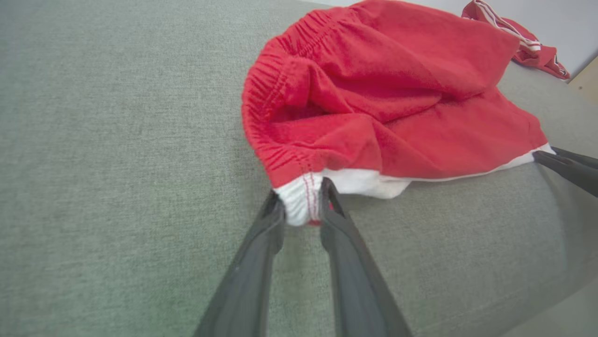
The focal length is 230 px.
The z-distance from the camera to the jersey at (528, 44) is 35.3 cm.
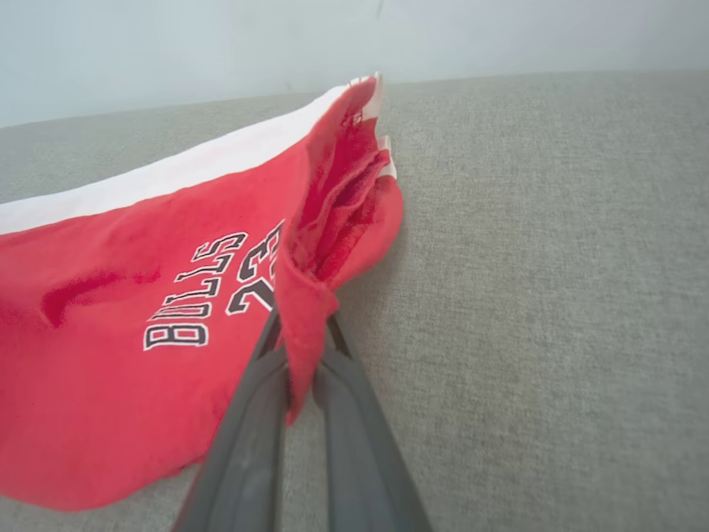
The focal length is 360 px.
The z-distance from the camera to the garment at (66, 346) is 15.8 cm.
